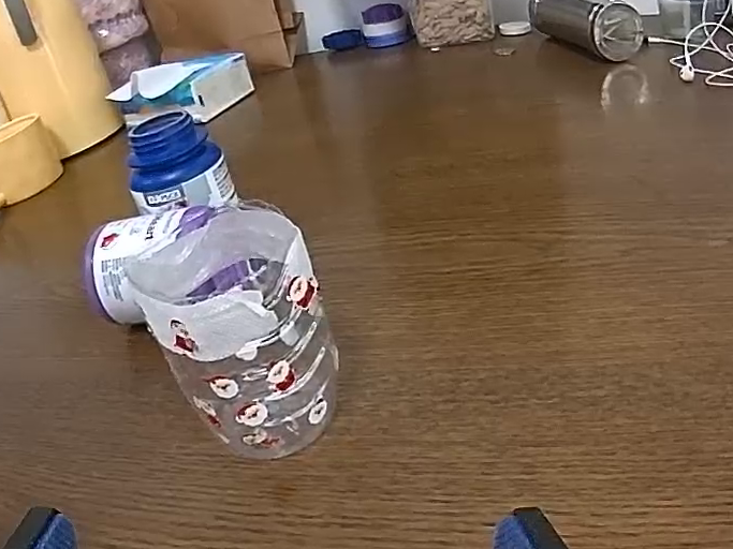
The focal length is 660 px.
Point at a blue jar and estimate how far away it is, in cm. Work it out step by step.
Location: (178, 166)
Edges: (128, 167), (221, 154)
Size in pixels = √((221 - 128)² + (167 - 154)²) = 94 px
Actual size ≈ 5.8 cm
Depth = focal length × actual size / size in pixels = 660 × 5.8 / 94 = 40.7 cm
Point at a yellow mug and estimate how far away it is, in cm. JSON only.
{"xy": [17, 161], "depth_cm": 66.7}
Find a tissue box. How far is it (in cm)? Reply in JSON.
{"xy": [208, 84], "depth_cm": 69.6}
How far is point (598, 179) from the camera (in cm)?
38.8
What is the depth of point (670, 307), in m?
0.278
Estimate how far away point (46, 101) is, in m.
0.718
